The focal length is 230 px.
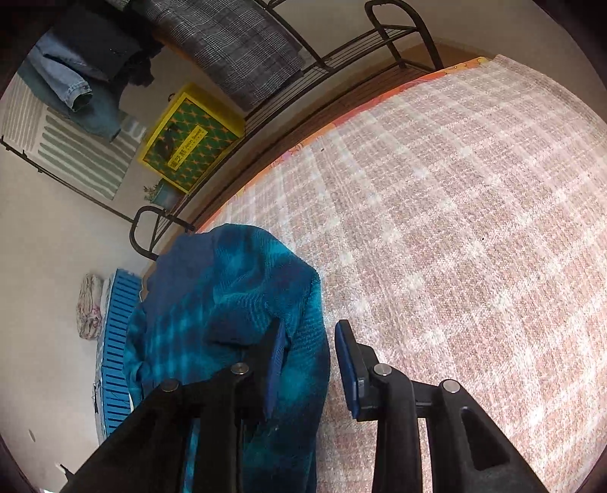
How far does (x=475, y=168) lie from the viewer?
0.428 ft

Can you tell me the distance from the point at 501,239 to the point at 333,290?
4.82 inches

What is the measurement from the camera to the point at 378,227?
6.52 inches

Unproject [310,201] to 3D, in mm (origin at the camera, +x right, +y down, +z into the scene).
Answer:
(4, -60, 222)

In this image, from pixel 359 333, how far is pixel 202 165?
32.07 inches

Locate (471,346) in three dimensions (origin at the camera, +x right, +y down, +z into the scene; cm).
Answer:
(8.8, 4.5, 9.6)

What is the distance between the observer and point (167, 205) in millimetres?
868

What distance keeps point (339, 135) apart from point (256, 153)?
907 mm

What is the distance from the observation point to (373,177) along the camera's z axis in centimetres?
18.7

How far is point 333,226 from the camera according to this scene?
192 millimetres

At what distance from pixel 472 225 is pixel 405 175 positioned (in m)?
0.071

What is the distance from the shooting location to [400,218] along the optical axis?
157mm

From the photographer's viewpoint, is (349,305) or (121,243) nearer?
(349,305)

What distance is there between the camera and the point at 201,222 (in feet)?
3.662

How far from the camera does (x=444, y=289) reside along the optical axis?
0.120 m

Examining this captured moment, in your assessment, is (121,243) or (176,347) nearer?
(176,347)

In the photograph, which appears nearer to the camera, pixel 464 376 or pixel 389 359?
pixel 464 376

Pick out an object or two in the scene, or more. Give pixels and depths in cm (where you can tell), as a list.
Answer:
- bed cover (455, 227): 12.9 cm
- black metal rack (341, 49)
- yellow box (189, 140): 62.6 cm
